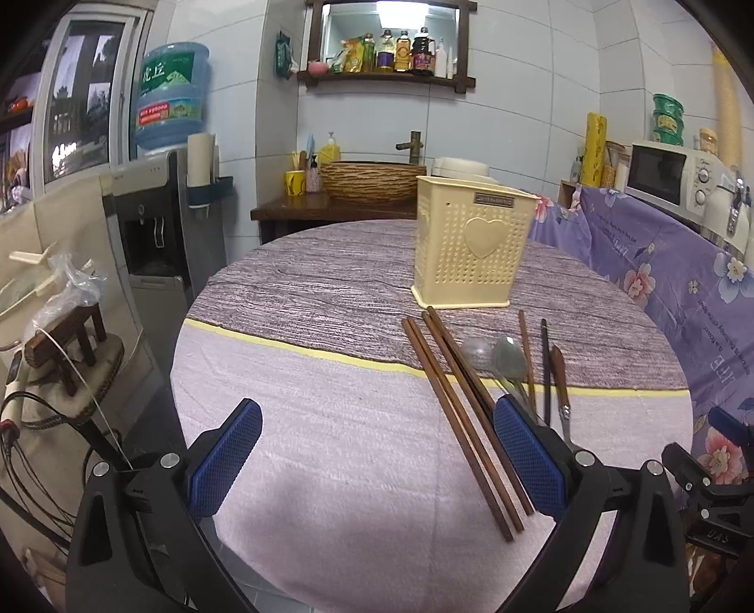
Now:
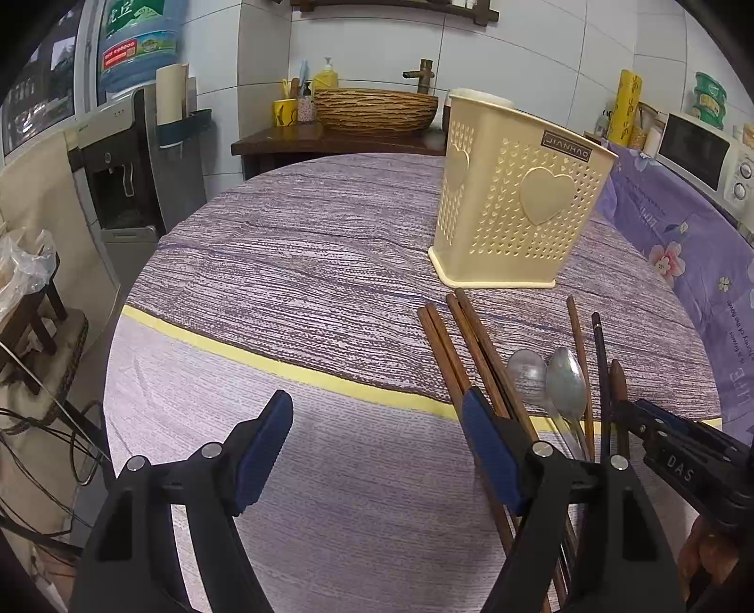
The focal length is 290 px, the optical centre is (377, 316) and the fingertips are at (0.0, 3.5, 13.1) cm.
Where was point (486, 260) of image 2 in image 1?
[449, 287]
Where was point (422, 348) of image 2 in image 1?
[404, 341]
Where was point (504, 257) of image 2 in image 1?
[462, 284]
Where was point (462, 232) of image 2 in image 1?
[429, 269]
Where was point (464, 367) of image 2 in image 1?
[432, 351]
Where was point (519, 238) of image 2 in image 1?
[470, 270]
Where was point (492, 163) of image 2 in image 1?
[441, 220]
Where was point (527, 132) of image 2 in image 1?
[463, 196]
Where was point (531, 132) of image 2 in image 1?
[466, 195]
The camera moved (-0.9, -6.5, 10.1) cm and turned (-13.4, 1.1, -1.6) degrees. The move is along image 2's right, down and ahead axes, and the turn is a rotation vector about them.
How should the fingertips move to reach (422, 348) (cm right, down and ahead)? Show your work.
Match in image 1: (404, 341)
Lens distortion: small
Without the rotation = (404, 341) rotated by (13.4, -1.1, 1.6) degrees = (399, 273)
Parallax in y = 273 − 348 = -75 px
Pixels from centre = 273 − 316 = -43 px
Depth = (focal length × move down − pixels from centre × move ahead) / parallax = (290 × (-6.5) − (-43) × 10.1) / (-75) = (-1885 − (-434.3)) / (-75) = -1450.7 / (-75) = 19.3 cm
Right of the camera = (x − centre x) × depth / focal length = (422 − 377) × 19.3 / 290 = 3.0 cm
Down from the camera = (y − centre y) × depth / focal length = (348 − 316) × 19.3 / 290 = 2.1 cm
From the fingertips = (right, down, depth) − fingertips = (3.0, 2.1, 19.3) − (0.0, 3.5, 13.1) = (3.0, -1.4, 6.2) cm
If I closed now, would that point be between the fingertips? no
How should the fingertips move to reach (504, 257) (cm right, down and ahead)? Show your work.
Match in image 1: (462, 284)
Lens distortion: too large to triangulate
Depth ≈ 22.9 cm
Right of the camera ≈ 10.9 cm
Down from the camera ≈ -5.1 cm
From the fingertips = (right, down, depth) − fingertips = (10.9, -5.1, 22.9) − (0.0, 3.5, 13.1) = (10.9, -8.6, 9.8) cm
If I closed now, would that point be between the fingertips? no
